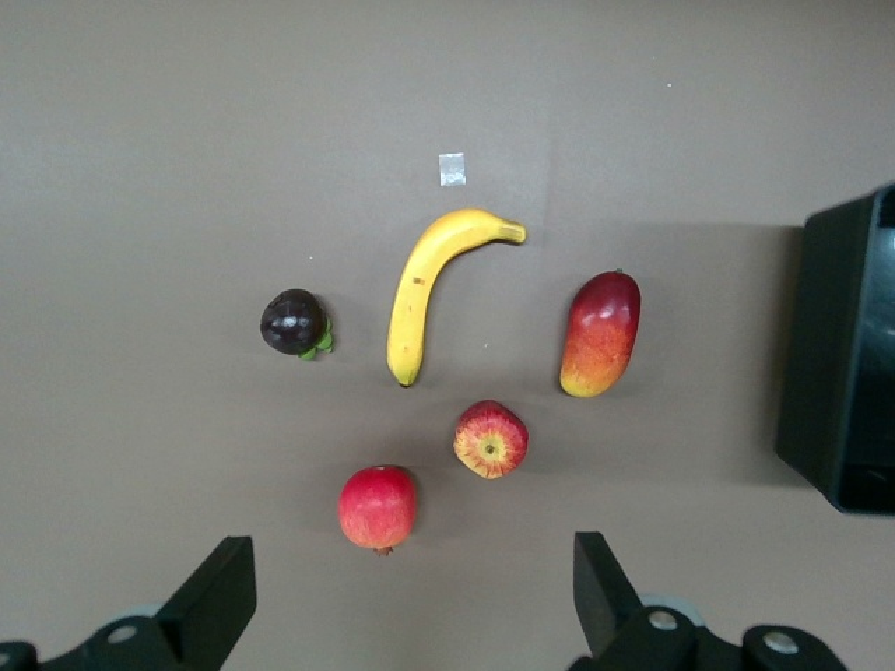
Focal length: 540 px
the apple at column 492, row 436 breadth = 6.8 cm
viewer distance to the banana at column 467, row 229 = 49.4 cm
